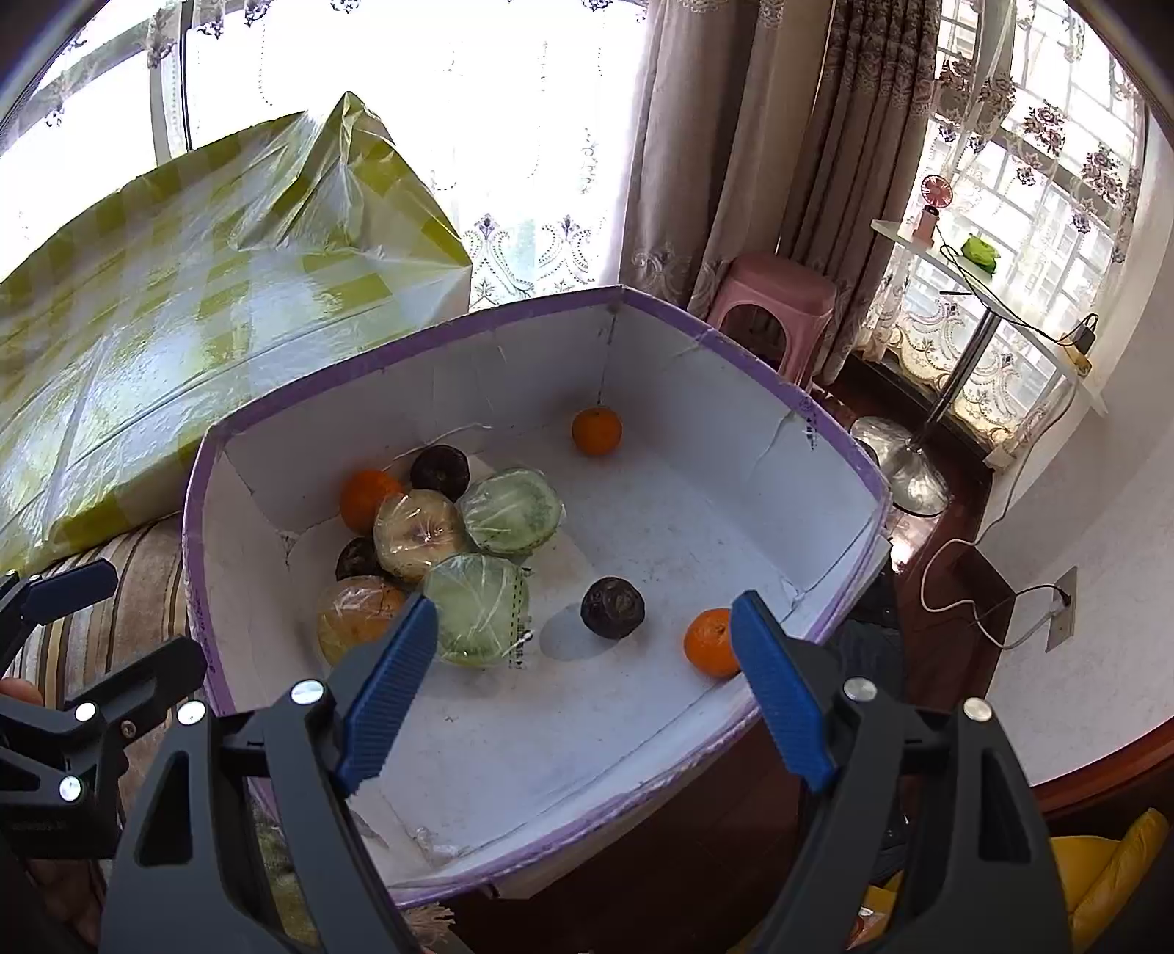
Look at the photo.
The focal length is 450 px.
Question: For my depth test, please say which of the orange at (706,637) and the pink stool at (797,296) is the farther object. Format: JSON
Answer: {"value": "pink stool"}

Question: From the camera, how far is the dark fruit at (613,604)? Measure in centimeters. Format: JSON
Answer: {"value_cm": 25.1}

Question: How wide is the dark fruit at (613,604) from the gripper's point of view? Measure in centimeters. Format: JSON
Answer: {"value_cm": 3.6}

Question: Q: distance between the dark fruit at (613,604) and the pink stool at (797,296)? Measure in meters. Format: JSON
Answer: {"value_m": 1.004}

